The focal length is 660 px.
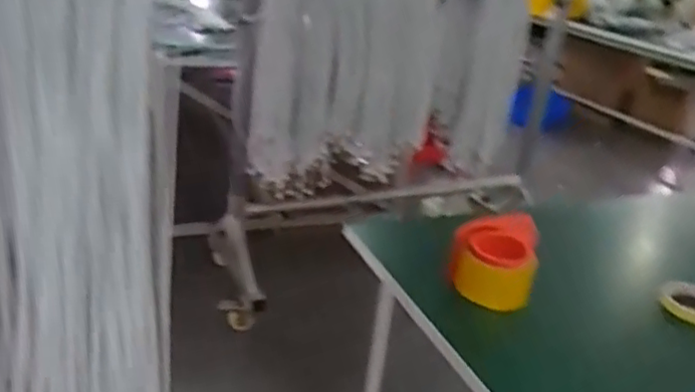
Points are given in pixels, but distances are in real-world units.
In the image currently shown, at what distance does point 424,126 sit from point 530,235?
1.41m

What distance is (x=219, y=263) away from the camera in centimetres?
229.8

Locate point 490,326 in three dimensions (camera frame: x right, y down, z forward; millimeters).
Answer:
(270, 246, 1252)

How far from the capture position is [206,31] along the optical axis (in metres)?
2.50

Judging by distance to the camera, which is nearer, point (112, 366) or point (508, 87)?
point (112, 366)

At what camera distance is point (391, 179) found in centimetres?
232.4

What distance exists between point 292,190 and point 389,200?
46.1cm

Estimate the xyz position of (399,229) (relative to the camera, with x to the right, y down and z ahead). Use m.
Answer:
(0.089, 0.058, 1.143)

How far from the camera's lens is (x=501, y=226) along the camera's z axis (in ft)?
3.00

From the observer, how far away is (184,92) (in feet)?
7.33

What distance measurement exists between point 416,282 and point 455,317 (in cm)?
10.2

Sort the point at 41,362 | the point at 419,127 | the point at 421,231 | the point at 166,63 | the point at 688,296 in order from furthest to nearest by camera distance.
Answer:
the point at 419,127
the point at 166,63
the point at 421,231
the point at 688,296
the point at 41,362

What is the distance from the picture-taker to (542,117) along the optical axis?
9.115ft

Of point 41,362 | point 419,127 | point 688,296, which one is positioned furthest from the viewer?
point 419,127

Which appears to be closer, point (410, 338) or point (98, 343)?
point (98, 343)

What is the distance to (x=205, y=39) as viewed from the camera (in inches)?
97.57

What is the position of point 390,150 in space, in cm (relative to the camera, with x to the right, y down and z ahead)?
(14.6, -15.6, 226.0)

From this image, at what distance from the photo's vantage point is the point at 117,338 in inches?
21.47

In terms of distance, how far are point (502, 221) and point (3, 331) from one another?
2.093 feet

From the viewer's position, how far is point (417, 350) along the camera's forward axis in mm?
1019

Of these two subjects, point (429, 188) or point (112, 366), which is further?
point (429, 188)

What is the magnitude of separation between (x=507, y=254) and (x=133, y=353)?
54.5cm

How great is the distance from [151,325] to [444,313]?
2.461ft
